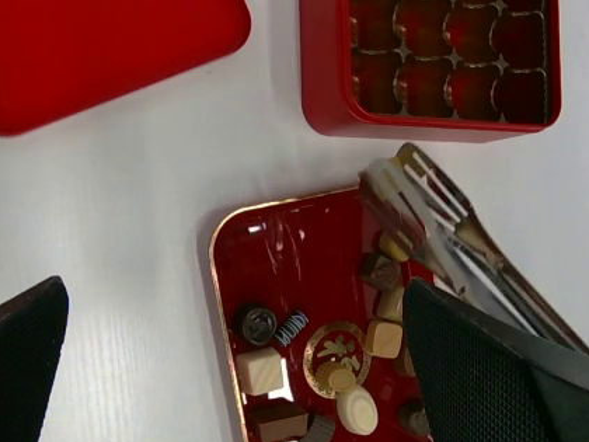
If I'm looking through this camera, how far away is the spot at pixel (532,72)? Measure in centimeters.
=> 42
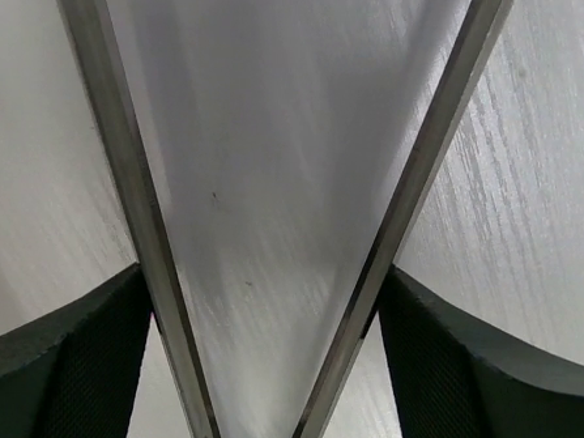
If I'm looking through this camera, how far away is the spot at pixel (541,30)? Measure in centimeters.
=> 12
